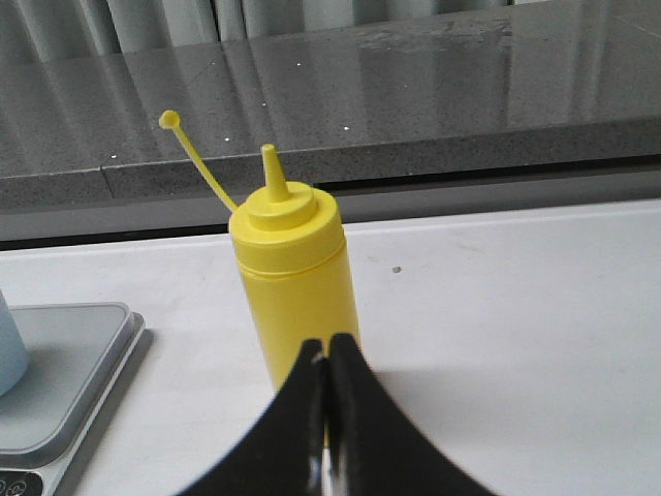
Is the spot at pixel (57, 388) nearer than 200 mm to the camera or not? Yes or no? no
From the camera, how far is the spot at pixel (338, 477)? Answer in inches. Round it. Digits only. 4
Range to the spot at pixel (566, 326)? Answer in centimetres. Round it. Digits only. 40
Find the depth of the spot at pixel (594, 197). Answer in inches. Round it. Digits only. 21
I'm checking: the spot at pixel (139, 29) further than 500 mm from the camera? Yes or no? yes
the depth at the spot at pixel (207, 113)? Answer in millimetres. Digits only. 678
